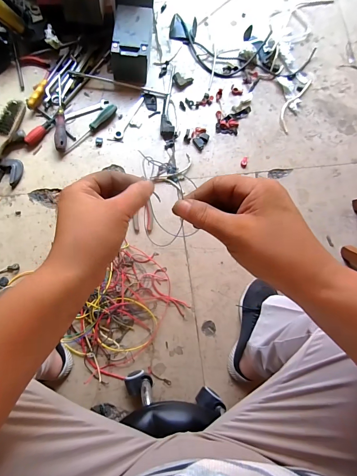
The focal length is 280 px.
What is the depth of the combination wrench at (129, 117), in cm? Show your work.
Edge pixels: (142, 95), (115, 140)
Physical size across the view ≈ 15.1 cm
Apparent size = √((142 − 115)² + (140 − 95)²) = 52 px
Depth = focal length × physical size / apparent size = 280 × 15.1 / 52 = 81.3 cm
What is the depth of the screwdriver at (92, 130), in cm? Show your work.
Edge pixels: (111, 104), (68, 153)
Physical size across the view ≈ 18.4 cm
Apparent size = √((111 − 68)² + (153 − 104)²) = 65 px
Depth = focal length × physical size / apparent size = 280 × 18.4 / 65 = 79.3 cm
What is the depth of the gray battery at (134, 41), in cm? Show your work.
Edge pixels: (135, 6), (127, 83)
Physical size across the view ≈ 22.0 cm
Apparent size = √((135 − 127)² + (83 − 6)²) = 77 px
Depth = focal length × physical size / apparent size = 280 × 22.0 / 77 = 80.0 cm
